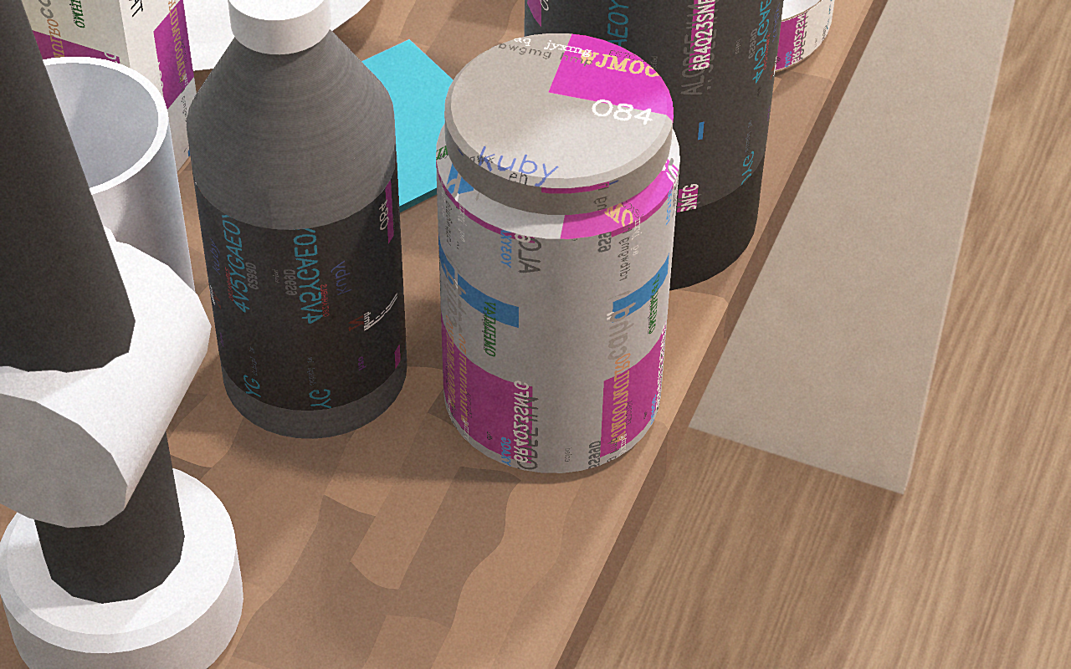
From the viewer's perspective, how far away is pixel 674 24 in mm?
701

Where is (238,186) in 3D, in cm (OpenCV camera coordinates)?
(-9.0, -4.5, 66.2)

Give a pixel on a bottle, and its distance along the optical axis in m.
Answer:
(299, 222), 0.670 m

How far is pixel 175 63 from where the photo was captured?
804mm

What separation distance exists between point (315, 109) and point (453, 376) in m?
0.11

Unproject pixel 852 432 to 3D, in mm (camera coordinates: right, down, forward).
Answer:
(253, 79, 1752)

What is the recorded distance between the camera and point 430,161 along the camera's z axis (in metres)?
0.83

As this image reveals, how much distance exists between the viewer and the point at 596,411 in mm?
710

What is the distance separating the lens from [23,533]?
26.59 inches

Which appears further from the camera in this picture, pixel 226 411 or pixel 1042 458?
pixel 1042 458

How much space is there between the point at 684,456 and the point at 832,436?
0.407ft

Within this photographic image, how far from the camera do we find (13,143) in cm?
53.1

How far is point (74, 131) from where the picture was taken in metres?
0.75

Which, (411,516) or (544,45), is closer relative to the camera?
(544,45)

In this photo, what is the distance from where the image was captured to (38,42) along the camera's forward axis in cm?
78.3

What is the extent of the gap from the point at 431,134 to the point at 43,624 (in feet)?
0.89

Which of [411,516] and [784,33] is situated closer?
[411,516]

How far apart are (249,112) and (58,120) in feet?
0.37
